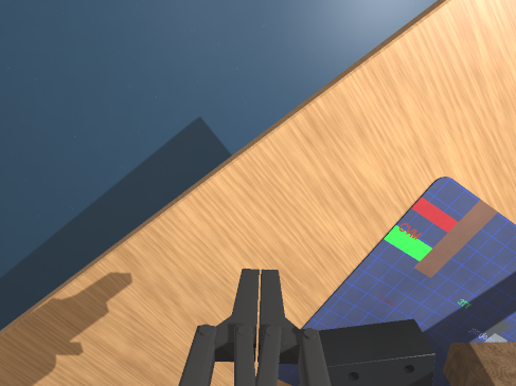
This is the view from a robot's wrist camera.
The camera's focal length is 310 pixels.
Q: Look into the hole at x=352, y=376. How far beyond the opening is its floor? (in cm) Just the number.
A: 0.8
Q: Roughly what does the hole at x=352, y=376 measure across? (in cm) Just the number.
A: 1.3
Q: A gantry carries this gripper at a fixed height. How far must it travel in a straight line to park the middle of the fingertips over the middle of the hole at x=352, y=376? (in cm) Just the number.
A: 21.4
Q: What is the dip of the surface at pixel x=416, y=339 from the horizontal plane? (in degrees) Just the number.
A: 90
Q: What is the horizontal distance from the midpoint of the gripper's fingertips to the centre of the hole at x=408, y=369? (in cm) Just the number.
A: 23.7
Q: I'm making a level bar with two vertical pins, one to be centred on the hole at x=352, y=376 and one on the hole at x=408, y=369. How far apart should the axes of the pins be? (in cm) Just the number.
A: 5.7
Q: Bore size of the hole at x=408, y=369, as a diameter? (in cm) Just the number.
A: 1.2
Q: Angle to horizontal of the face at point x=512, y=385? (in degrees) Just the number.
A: 90
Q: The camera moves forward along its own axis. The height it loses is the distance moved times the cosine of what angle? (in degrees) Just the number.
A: 22
